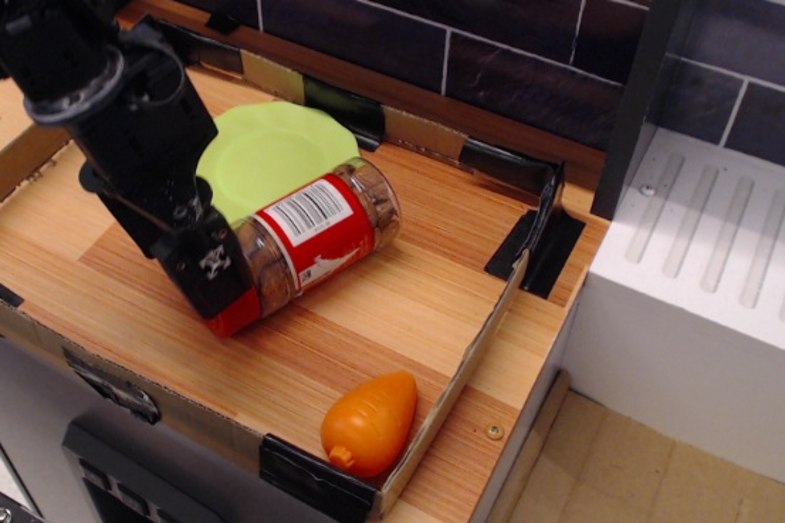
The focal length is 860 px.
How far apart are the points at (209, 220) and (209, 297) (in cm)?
3.8
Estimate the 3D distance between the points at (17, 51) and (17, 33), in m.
0.007
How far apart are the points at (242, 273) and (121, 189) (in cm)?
6.1
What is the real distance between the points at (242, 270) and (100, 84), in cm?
9.5
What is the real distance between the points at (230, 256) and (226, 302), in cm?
2.9
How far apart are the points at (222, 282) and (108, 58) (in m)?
0.10
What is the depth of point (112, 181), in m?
0.32
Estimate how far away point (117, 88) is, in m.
0.30
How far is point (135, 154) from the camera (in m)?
0.32
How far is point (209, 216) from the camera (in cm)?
32.7
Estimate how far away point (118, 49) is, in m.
0.32
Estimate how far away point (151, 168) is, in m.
0.33
